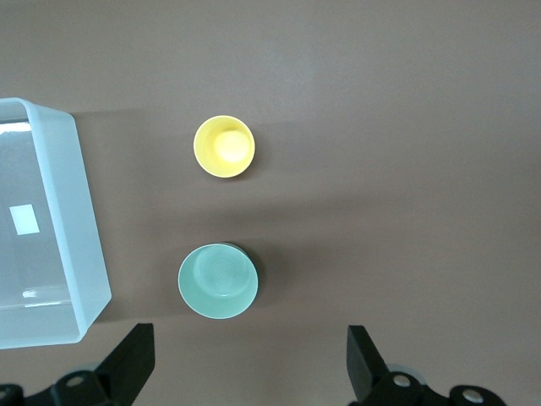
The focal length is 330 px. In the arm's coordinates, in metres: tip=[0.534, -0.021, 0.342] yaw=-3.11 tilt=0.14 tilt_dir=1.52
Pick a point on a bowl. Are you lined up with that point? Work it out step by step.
Bowl: pixel (216, 274)
Going straight down, the gripper lands at: (268, 194)
Error right in the image ~ -0.085 m
Error up in the image ~ -0.124 m
Image right, in the arm's axes = (cos(yaw), sin(yaw)) = (cos(-3.11), sin(-3.11)) = (-1.000, -0.032)
Image up, in the arm's axes = (-sin(yaw), cos(yaw)) = (0.032, -1.000)
Move = error right * image right + error up * image up = -0.085 * (-1.000, -0.032) + (-0.124) * (0.032, -1.000) = (0.081, 0.127) m
Goal = tip + move = (0.534, -0.021) + (0.081, 0.127) = (0.615, 0.106) m
Length of the move = sqrt(0.081**2 + 0.127**2) = 0.151 m
Lined up (within 0.02 m)? 0.151 >= 0.02, so no
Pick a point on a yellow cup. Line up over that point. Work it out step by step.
Yellow cup: pixel (224, 145)
Going straight down, the gripper lands at: (268, 194)
Error right in the image ~ -0.062 m
Error up in the image ~ 0.076 m
Image right, in the arm's axes = (cos(yaw), sin(yaw)) = (cos(-3.11), sin(-3.11)) = (-1.000, -0.032)
Image up, in the arm's axes = (-sin(yaw), cos(yaw)) = (0.032, -1.000)
Move = error right * image right + error up * image up = -0.062 * (-1.000, -0.032) + 0.076 * (0.032, -1.000) = (0.064, -0.074) m
Goal = tip + move = (0.534, -0.021) + (0.064, -0.074) = (0.598, -0.095) m
Length of the move = sqrt(0.064**2 + (-0.074)**2) = 0.098 m
Lined up to begin with (within 0.02 m)? 0.098 >= 0.02, so no
